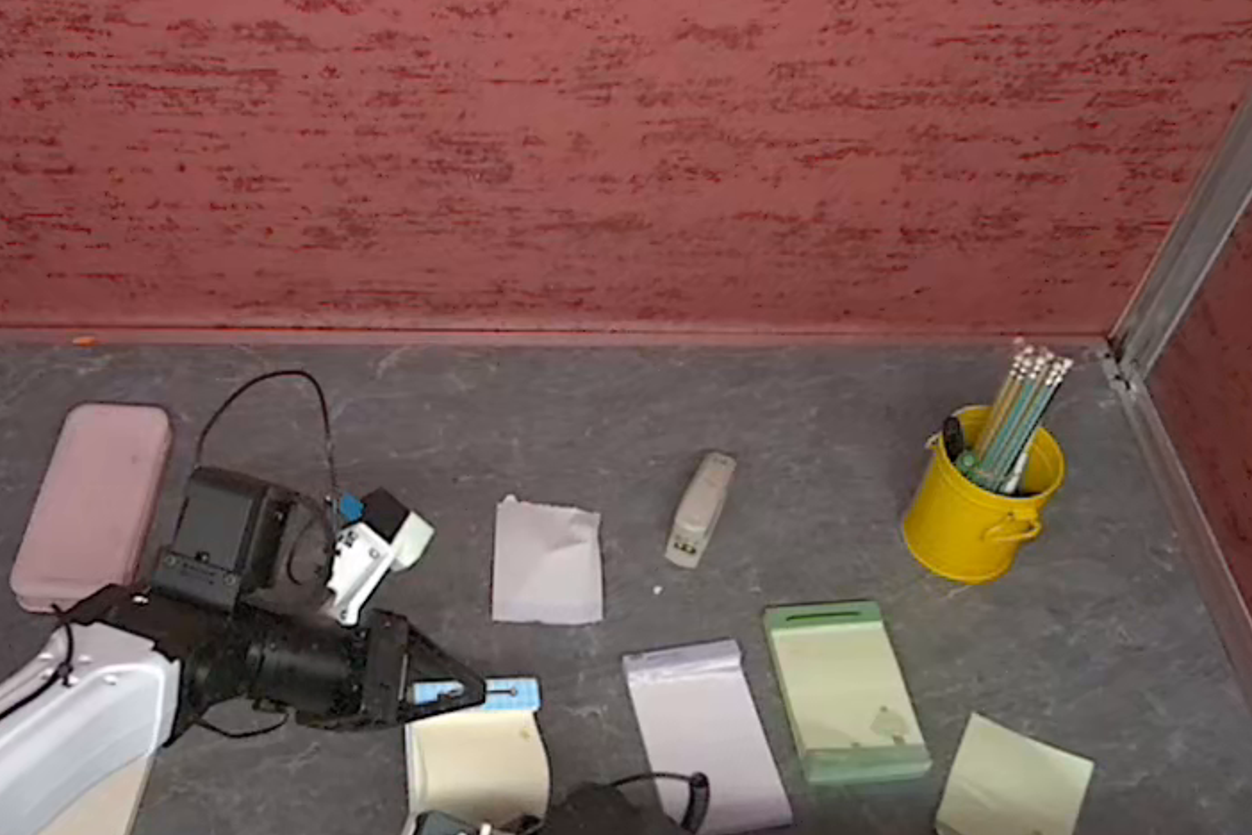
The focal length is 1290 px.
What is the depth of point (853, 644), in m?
1.015
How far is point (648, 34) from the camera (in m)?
1.006
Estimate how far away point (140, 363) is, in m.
1.217
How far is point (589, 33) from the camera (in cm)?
100.5
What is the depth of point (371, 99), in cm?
105.5
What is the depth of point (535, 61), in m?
1.024
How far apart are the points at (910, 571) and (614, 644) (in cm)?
26.4
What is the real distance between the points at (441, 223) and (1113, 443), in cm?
64.8
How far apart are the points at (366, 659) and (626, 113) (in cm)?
53.9
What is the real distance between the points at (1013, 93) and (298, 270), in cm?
63.5
